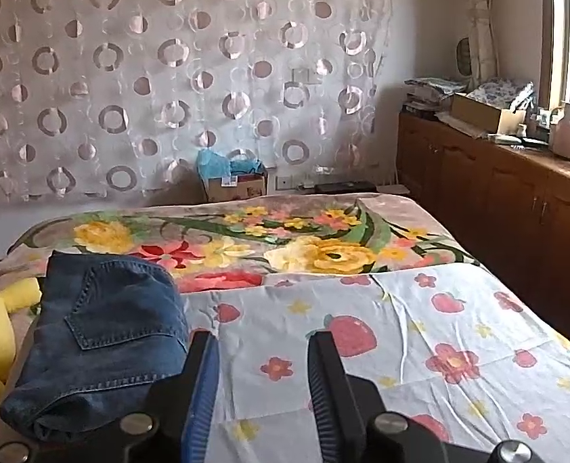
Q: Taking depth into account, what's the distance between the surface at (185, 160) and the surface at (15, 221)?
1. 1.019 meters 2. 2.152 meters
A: 1
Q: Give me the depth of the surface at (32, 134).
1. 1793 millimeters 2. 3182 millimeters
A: 1
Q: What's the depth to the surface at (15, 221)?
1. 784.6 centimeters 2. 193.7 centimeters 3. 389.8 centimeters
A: 2
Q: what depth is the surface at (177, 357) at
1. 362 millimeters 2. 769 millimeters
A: 1
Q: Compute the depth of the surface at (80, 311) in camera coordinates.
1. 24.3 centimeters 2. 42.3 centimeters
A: 2
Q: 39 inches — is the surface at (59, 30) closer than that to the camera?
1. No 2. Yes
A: 1
